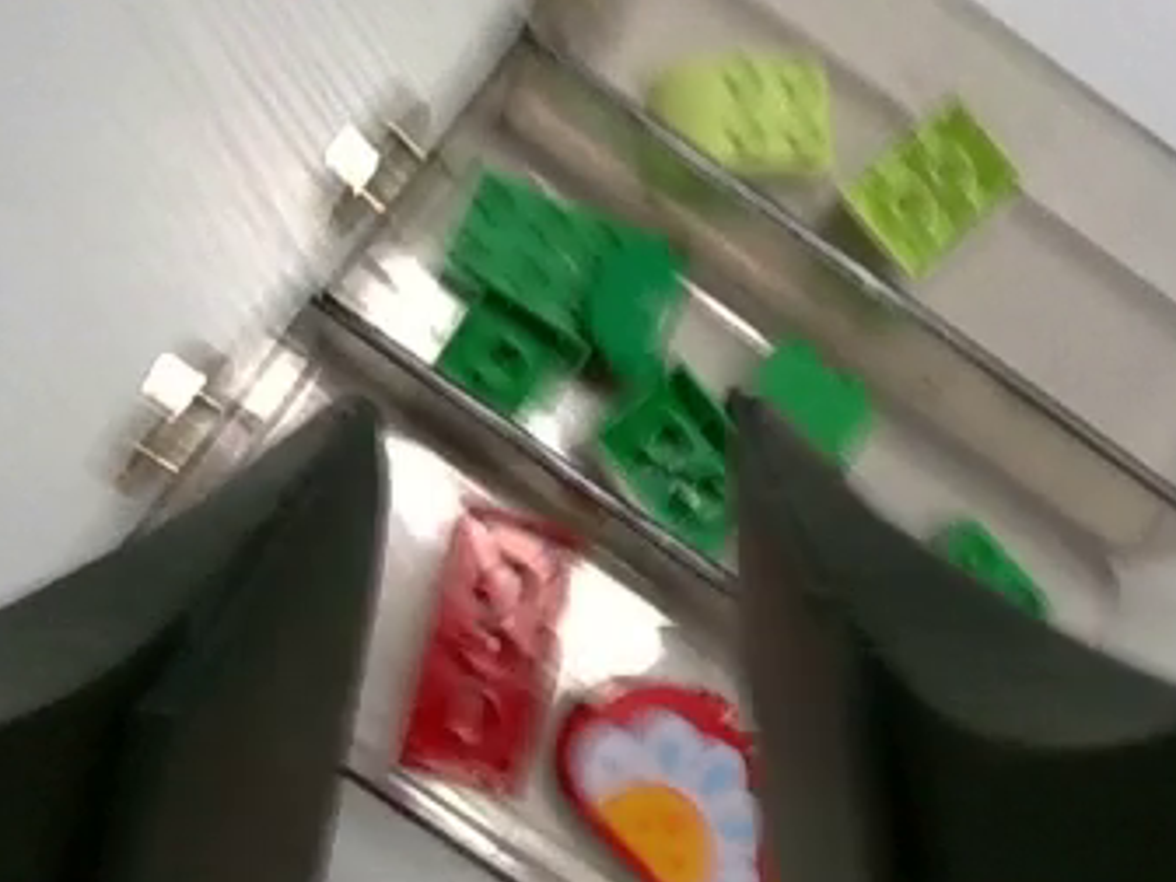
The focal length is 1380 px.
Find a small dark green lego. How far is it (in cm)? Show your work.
Position in the image: (817, 397)
Edge pixels: (765, 364), (867, 432)
Size in the image = √((867 - 765)² + (432 - 364)²) = 123 px
Physical size ≈ 3.1 cm
Distance from the camera = focal length · physical size / size in the image = 1380 · 3.1 / 123 = 34.8 cm
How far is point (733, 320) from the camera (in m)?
0.379
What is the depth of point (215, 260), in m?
0.355
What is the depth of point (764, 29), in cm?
40.1
